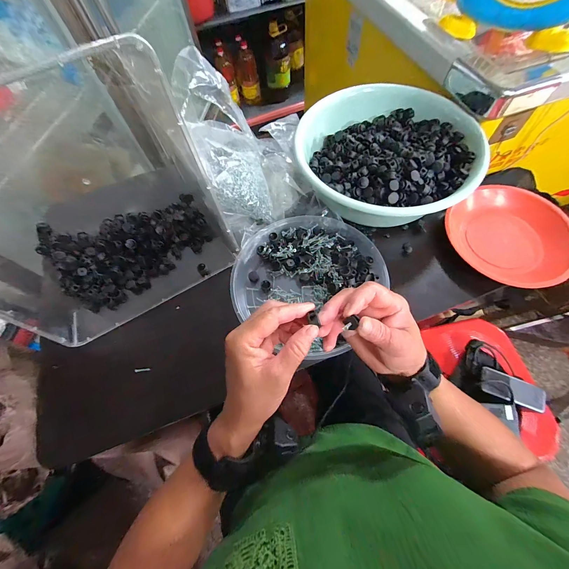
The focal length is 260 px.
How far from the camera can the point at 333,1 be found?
75.3 centimetres

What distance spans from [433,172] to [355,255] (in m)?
0.178

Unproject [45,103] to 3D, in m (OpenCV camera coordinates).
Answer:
(-0.680, -0.514, 0.745)

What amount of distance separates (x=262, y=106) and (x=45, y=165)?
56.58 inches

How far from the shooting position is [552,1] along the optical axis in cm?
43.7

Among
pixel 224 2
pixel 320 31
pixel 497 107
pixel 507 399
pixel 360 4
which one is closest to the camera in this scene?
pixel 497 107

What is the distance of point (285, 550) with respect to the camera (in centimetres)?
21.7

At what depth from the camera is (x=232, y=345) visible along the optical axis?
222 mm

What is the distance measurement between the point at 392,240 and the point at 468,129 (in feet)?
0.703

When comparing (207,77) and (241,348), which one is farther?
(207,77)

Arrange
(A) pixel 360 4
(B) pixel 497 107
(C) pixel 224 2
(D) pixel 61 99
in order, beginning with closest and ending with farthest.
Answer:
(B) pixel 497 107
(A) pixel 360 4
(D) pixel 61 99
(C) pixel 224 2

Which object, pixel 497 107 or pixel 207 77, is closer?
pixel 207 77

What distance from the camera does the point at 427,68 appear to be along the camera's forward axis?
500 mm

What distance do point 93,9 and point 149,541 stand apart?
97.3cm

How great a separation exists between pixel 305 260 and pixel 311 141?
0.237 m

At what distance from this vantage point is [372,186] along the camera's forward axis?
0.409 m

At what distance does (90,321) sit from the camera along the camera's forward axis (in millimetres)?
415

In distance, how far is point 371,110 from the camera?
0.512 m

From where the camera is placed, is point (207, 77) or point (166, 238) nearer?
point (207, 77)

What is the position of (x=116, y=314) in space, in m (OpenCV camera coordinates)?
(-0.276, 0.049, 0.430)

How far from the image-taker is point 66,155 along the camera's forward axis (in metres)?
0.832

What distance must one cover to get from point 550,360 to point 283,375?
4.762ft

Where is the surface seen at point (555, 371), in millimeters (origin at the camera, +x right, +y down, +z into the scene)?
(1127, 361, 1089)
